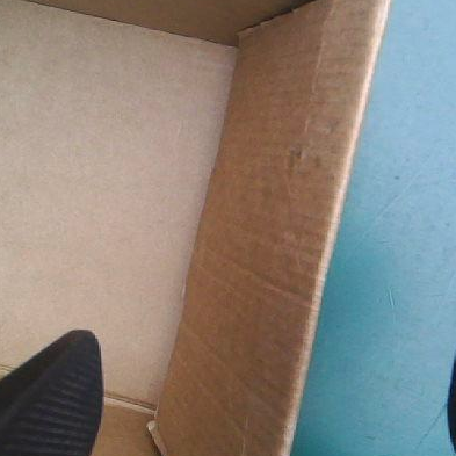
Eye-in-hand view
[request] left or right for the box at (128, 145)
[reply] Left.
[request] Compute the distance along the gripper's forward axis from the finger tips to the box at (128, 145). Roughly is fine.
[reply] 0.17 meters.
